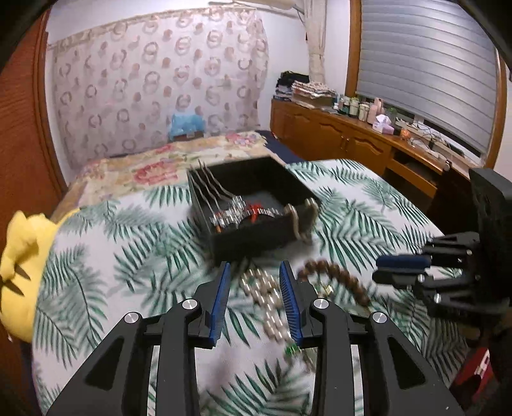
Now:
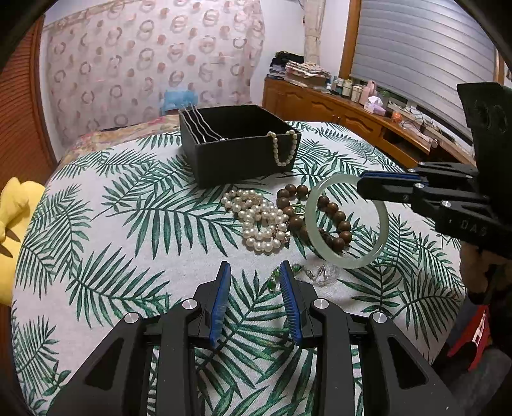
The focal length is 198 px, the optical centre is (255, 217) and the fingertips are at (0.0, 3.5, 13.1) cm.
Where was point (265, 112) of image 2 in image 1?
[280, 166]
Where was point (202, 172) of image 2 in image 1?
[217, 251]
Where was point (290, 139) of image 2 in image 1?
[310, 209]
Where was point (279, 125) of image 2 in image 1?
[296, 185]
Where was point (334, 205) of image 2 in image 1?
[354, 281]
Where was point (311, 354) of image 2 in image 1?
out of view
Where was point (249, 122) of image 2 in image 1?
[263, 173]
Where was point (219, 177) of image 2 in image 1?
[235, 251]
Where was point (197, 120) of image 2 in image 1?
[208, 180]
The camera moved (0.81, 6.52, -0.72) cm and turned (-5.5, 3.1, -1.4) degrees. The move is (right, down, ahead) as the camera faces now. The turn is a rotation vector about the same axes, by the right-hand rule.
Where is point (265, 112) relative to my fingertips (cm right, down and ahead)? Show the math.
Same point in image 1: (280, 166)
Lens distortion: too large to triangulate
Depth by eye ≈ 27.2 cm
Right of the camera ≈ 1.5 cm
Down from the camera ≈ -16.2 cm
From the fingertips = (right, down, depth) - fingertips = (1.5, -16.2, 27.2) - (0.0, 3.5, 13.1) = (1.5, -19.7, 14.1) cm
Between the fingers? no
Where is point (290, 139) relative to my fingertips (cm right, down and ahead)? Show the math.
Same point in image 1: (310, 209)
Lens distortion: too large to triangulate
Depth by eye ≈ 21.4 cm
Right of the camera ≈ 4.0 cm
Down from the camera ≈ -9.1 cm
From the fingertips = (right, down, depth) - fingertips = (4.0, -9.1, 21.4) - (0.0, 3.5, 13.1) = (4.0, -12.6, 8.3) cm
Between the fingers? no
